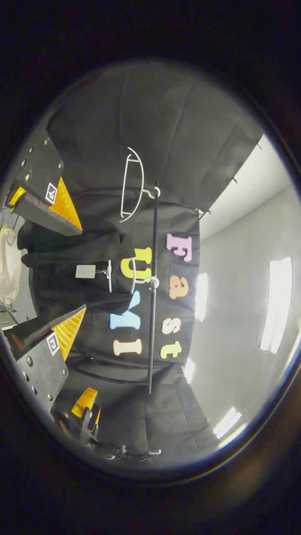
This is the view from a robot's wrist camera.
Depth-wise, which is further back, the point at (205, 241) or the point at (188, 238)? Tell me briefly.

The point at (205, 241) is further away.

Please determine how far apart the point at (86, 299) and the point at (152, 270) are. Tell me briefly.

Close to 0.318 m.

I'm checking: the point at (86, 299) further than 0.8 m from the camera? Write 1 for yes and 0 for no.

0

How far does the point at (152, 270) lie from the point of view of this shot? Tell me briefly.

Depth: 0.524 m.

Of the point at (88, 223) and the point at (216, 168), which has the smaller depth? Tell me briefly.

Looks like the point at (88, 223).

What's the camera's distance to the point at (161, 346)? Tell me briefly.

1.028 m, roughly.

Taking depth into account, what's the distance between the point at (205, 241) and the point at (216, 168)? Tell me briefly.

About 2.657 m, straight-line.

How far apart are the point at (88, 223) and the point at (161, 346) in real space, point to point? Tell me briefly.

~1.124 m

